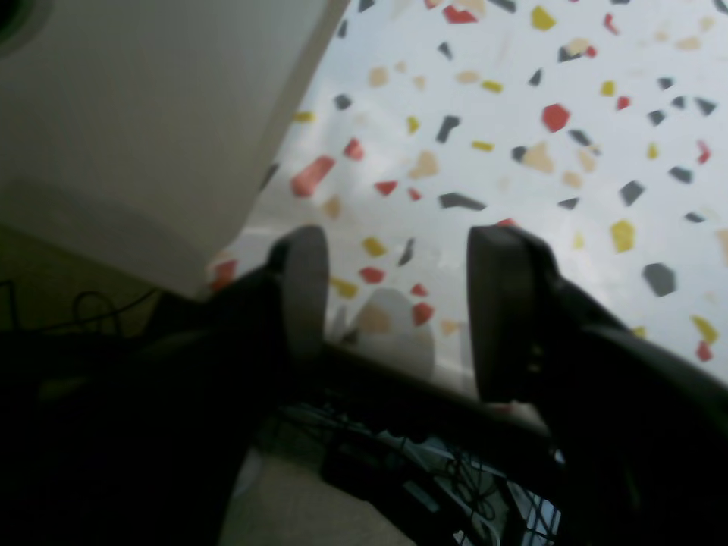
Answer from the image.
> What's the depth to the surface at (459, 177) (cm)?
17.8 centimetres
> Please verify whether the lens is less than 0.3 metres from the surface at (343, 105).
yep
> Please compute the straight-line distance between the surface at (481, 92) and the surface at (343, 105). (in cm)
6.4 centimetres
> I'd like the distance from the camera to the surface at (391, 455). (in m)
0.861 metres
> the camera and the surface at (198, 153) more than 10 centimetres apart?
yep
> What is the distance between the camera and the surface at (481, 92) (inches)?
7.3 inches
